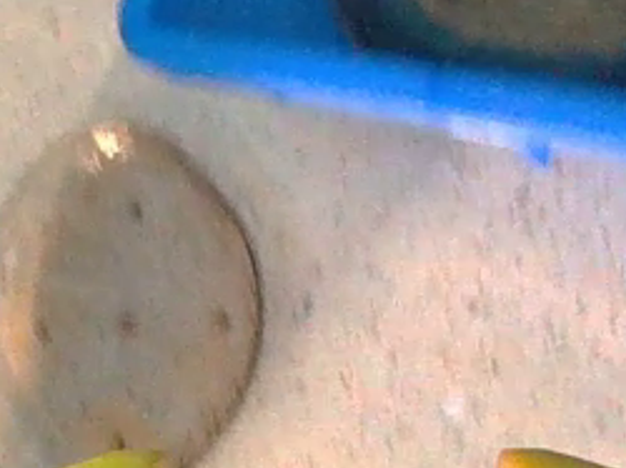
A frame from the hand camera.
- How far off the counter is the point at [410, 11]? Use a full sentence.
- Relative to the counter, the height of the point at [410, 11] is 3.1 cm.
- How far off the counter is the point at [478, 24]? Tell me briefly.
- The point at [478, 24] is 2.1 cm above the counter.
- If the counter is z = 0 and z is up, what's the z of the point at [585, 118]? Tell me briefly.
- The point at [585, 118] is 9.9 cm above the counter.
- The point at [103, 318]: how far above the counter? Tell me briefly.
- The point at [103, 318] is 0.0 cm above the counter.
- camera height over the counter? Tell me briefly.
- The camera is 29.8 cm above the counter.
